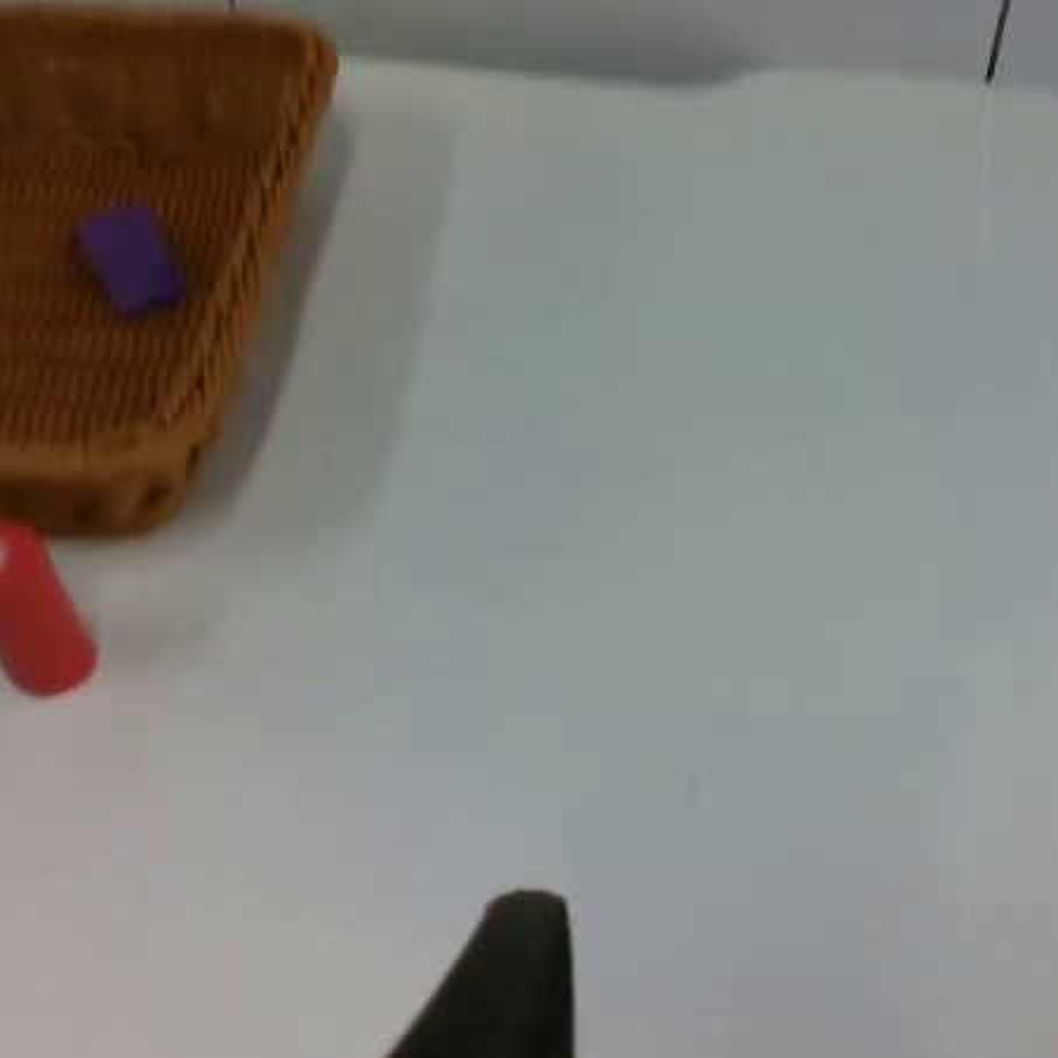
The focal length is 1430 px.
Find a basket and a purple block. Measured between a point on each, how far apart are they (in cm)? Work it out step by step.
Basket: pixel (55, 412), depth ≈ 56.0 cm
Purple block: pixel (123, 245), depth ≈ 58.9 cm
Offset across the image ≈ 7.4 cm
Depth offset = 58.9 - 56.0 = 2.9 cm
Straight-line distance = √(offset across the image² + depth offset²) = √(7.4² + 2.9²) = 7.9 cm
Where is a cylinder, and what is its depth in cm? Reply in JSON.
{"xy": [3, 574], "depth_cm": 42.7}
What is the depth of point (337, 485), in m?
0.54
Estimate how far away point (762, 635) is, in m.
0.50
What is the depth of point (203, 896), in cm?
43.3
